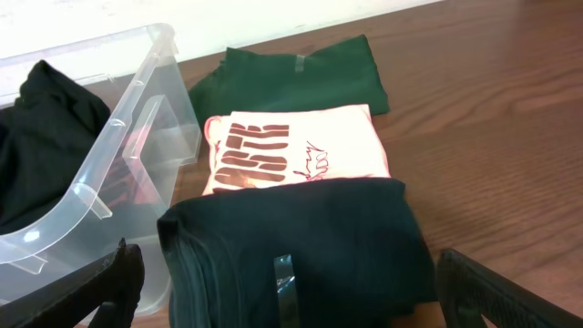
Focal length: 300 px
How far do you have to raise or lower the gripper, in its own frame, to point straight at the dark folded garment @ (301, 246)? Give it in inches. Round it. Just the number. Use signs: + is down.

3

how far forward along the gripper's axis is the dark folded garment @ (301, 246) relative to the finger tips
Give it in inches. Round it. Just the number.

4

